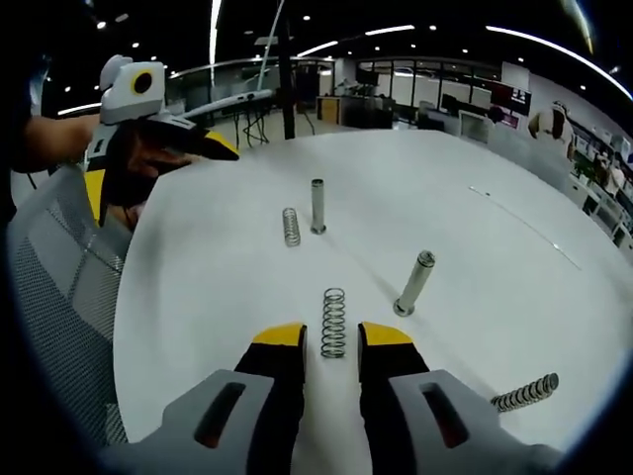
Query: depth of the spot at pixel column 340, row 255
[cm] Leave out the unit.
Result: 19.6
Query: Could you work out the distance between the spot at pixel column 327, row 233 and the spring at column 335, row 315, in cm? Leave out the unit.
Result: 9.9
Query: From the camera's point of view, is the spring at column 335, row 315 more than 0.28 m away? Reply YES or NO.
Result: NO.
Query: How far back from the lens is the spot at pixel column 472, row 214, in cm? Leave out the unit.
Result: 25.8
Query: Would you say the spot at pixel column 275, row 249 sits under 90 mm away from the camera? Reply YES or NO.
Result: NO.
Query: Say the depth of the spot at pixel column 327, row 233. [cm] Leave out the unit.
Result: 22.4
